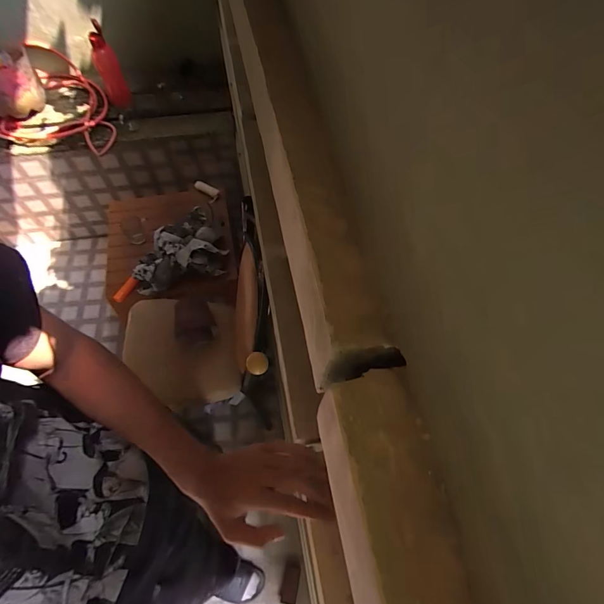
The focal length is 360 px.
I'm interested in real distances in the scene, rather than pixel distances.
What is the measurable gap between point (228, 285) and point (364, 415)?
114.7cm

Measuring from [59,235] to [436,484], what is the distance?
2.028 meters

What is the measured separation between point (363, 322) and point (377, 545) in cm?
9.7

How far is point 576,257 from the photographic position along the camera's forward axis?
33.4 cm

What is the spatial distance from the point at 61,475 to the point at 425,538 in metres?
0.388

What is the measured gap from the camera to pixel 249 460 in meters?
0.413

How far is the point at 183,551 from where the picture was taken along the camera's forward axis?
1.772 feet

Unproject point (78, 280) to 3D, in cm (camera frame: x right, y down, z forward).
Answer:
(-105.8, -10.3, 172.1)

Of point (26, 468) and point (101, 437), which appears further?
point (101, 437)

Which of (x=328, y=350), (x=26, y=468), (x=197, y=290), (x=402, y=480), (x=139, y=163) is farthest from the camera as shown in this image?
(x=139, y=163)

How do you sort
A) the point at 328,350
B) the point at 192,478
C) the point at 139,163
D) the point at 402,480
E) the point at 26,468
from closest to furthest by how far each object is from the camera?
the point at 402,480, the point at 328,350, the point at 26,468, the point at 192,478, the point at 139,163

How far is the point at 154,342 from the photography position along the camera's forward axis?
1.150 metres

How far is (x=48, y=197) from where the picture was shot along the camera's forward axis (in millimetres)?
1537

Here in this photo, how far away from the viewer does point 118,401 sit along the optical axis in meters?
0.441

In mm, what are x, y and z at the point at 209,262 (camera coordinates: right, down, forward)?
(-317, -136, 1253)

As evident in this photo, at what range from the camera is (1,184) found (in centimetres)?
142.1

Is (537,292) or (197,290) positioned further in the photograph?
(197,290)

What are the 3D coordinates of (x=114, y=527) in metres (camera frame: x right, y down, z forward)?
(-0.202, 0.242, 0.391)

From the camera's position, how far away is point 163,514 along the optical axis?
1.663 ft

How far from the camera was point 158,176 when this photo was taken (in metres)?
1.603

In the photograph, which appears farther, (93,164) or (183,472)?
(93,164)

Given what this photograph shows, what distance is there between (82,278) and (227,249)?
0.878 meters

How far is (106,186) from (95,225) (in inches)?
9.90
